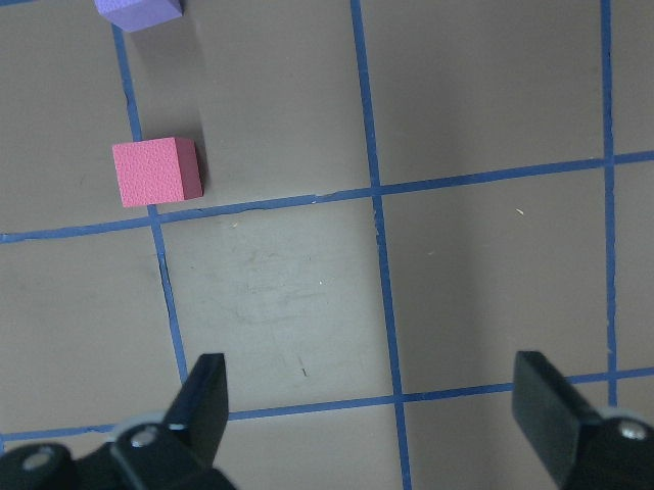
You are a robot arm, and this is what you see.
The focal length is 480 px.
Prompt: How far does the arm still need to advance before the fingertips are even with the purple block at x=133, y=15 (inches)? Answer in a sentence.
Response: Projected onto the approach axis, the distance from the fingertips to the purple block at x=133, y=15 comes to 12.7 inches.

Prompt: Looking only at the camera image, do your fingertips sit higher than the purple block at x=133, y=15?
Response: No.

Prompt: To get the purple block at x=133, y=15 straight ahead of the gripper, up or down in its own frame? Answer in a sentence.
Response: To aim directly at the purple block at x=133, y=15, the end effector must shift, in its own frame, up.

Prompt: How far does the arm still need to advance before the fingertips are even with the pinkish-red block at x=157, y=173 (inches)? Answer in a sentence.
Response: Projected onto the approach axis, the distance from the fingertips to the pinkish-red block at x=157, y=173 comes to 11.6 inches.

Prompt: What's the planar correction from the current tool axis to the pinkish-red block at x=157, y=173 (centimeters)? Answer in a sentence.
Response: Aligning the claw with the pinkish-red block at x=157, y=173 in gripper coordinates takes 18.3 centimeters to the left and 4.4 centimeters up.

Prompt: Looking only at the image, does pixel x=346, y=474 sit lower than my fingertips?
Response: Yes.

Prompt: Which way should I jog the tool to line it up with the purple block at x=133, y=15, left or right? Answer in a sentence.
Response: To center on the purple block at x=133, y=15, the arm must translate left.

